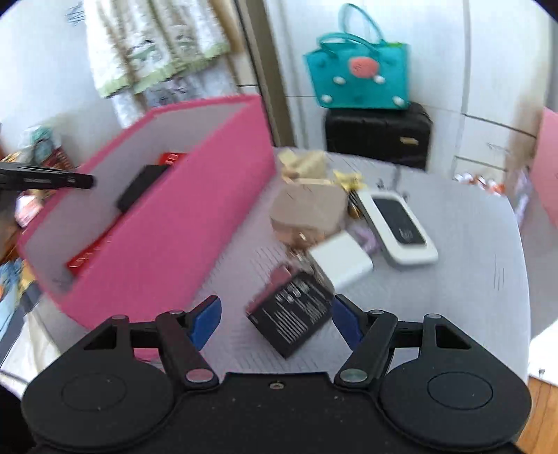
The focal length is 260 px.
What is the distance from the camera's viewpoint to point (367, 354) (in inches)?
2.55

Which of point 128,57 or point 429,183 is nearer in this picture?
point 429,183

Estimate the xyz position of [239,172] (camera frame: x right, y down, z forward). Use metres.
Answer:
(-0.039, -0.072, 0.261)

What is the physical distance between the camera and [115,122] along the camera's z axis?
4.012 ft

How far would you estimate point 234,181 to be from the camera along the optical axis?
0.26 meters

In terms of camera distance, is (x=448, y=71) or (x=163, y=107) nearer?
(x=163, y=107)

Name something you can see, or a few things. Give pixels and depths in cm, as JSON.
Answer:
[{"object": "tall pink cardboard box", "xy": [167, 230], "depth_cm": 18.7}, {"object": "black screen", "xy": [397, 223], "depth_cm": 22.1}, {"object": "black rectangular battery", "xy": [291, 314], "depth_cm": 19.9}, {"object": "grey tablecloth", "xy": [470, 279], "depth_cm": 18.6}]

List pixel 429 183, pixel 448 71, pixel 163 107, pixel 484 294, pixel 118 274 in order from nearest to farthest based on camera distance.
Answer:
pixel 118 274, pixel 484 294, pixel 429 183, pixel 163 107, pixel 448 71

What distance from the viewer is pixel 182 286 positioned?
0.710 ft

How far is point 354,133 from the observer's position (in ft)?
2.44

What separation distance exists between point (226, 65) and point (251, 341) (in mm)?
1239

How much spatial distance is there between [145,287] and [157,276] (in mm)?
15

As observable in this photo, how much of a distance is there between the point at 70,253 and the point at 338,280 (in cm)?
33.9

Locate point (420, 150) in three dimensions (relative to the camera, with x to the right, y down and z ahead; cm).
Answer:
(45.1, -28.6, 68.7)

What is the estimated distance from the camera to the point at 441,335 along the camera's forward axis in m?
0.07

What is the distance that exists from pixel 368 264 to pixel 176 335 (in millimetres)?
166

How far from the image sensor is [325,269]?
0.20 m

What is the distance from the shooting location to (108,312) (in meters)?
0.15
